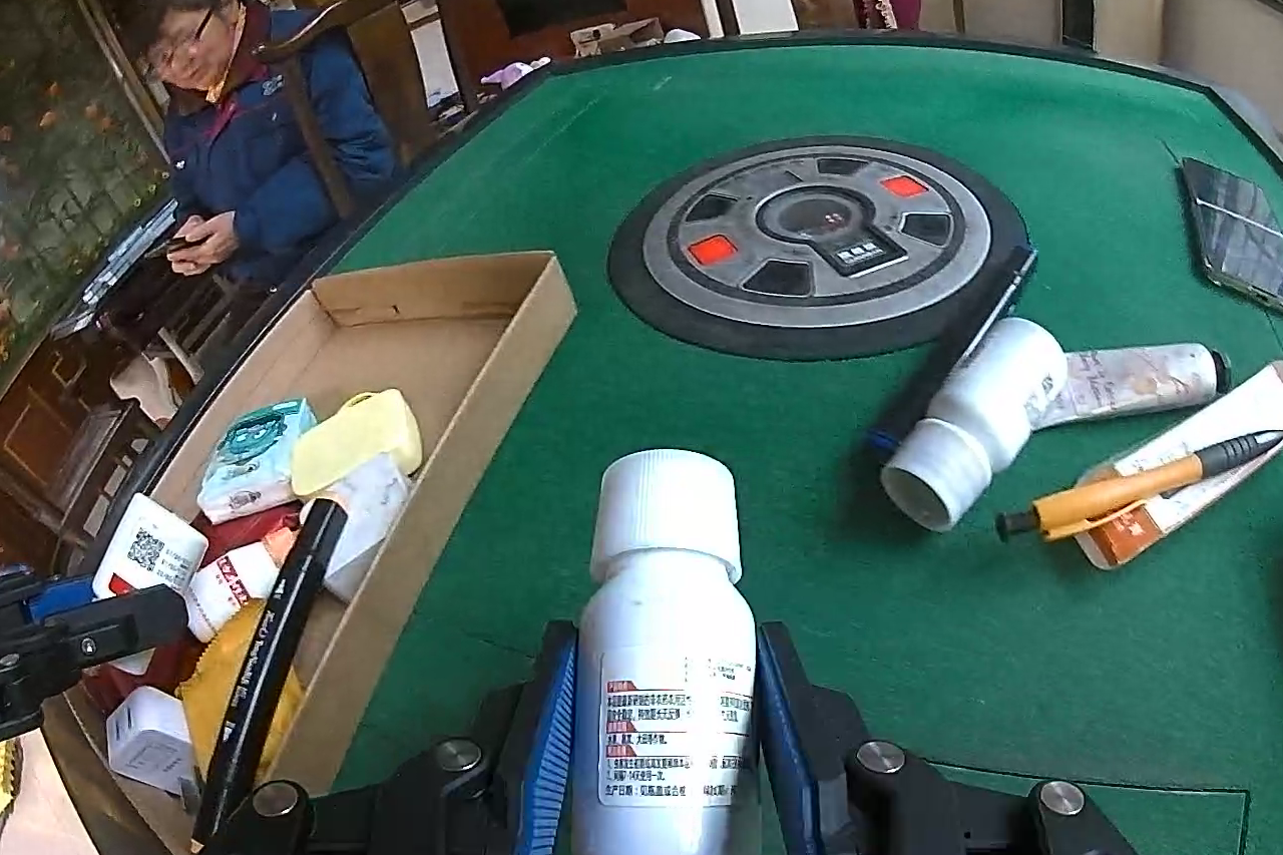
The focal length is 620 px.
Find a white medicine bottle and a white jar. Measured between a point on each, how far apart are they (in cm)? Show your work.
White medicine bottle: at (666, 579), depth ≈ 10.8 cm
White jar: at (981, 409), depth ≈ 17.2 cm
Offset across the image ≈ 10.6 cm
Depth offset = 17.2 - 10.8 = 6.4 cm
Distance = √(offset across the image² + depth offset²) = √(10.6² + 6.4²) = 12.4 cm
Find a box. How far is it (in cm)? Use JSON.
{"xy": [470, 289], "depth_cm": 30.9}
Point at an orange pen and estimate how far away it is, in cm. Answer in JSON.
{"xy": [1142, 484], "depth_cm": 14.9}
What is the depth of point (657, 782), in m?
0.089
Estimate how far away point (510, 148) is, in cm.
51.1
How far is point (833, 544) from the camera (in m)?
0.195
